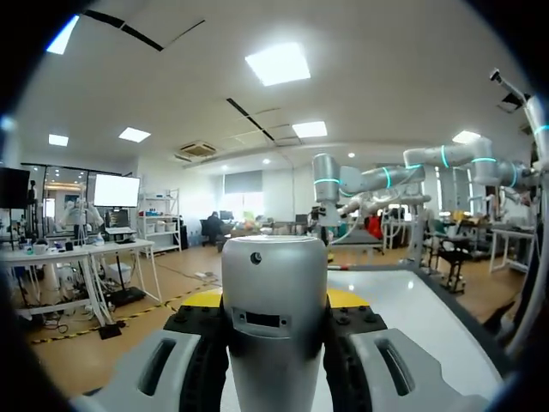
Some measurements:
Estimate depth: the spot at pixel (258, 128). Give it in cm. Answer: 315.9 cm
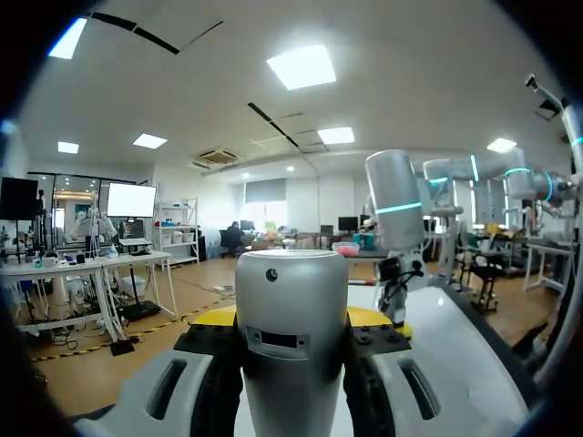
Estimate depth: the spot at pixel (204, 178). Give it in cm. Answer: 506.1 cm
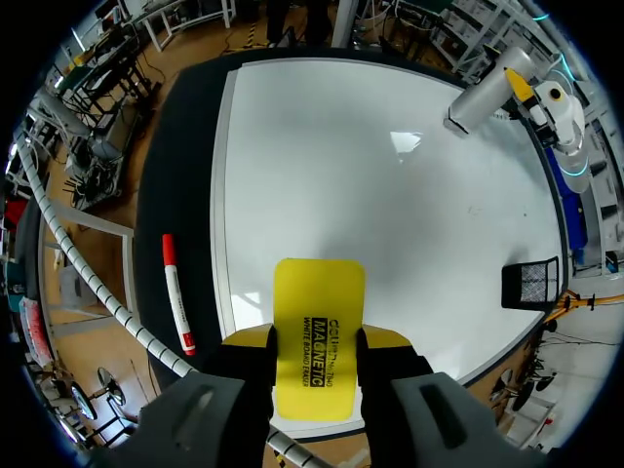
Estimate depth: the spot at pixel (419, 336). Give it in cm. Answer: 20.7 cm
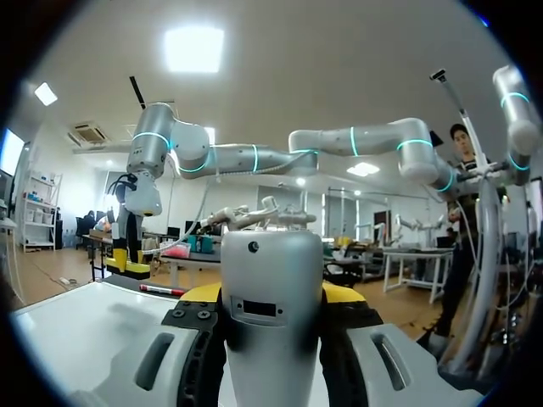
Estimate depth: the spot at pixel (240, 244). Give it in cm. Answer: 7.9 cm
